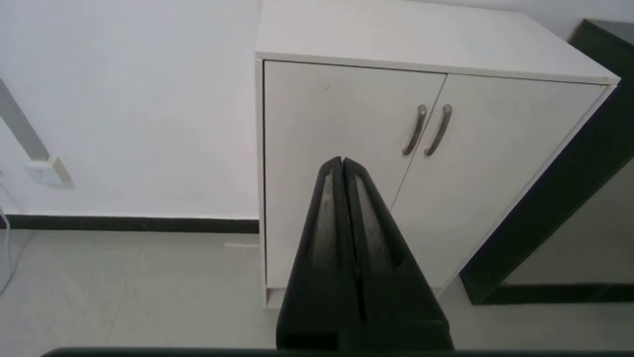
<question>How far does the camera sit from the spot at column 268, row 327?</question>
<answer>34.7 inches.</answer>
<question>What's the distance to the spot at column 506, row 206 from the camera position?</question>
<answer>24.9 inches.</answer>
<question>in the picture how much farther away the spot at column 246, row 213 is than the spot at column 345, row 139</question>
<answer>21.1 inches.</answer>
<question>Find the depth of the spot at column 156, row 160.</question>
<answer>33.3 inches.</answer>
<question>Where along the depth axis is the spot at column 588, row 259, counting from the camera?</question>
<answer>33.1 inches.</answer>
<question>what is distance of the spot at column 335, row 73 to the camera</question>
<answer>15.8 inches.</answer>
